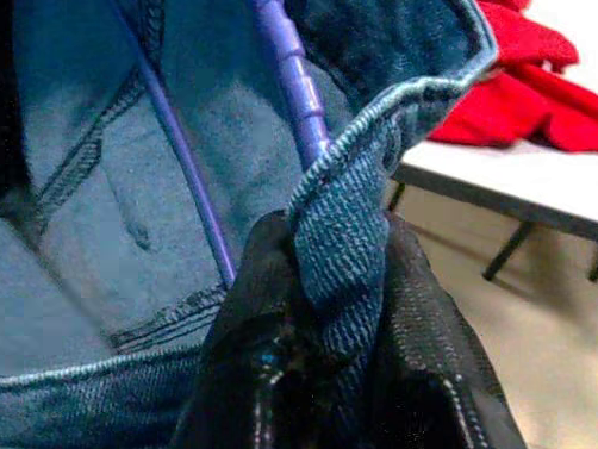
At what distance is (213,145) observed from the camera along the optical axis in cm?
14.6

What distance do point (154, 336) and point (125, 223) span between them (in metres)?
0.04

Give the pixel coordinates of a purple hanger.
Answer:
(284, 36)

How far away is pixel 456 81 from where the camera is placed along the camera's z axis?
0.260ft

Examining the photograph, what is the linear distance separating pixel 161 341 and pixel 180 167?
5.5 centimetres

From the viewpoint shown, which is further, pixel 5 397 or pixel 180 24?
pixel 180 24

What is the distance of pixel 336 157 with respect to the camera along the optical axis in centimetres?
6.2

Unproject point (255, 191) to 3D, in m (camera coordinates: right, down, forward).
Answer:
(-0.012, -0.009, 0.131)

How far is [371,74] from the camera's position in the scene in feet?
0.37

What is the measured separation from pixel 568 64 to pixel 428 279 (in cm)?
46.6

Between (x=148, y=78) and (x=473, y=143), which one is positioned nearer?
(x=148, y=78)

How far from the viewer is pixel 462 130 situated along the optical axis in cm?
32.9

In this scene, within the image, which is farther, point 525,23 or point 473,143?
point 525,23

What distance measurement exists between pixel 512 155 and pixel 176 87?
10.43 inches

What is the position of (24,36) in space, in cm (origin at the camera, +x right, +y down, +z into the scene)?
(-11.1, -7.6, 18.7)

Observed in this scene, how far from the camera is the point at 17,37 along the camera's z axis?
0.619ft

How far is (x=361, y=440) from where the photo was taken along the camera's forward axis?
0.07 metres

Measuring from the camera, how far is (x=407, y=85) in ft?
0.21
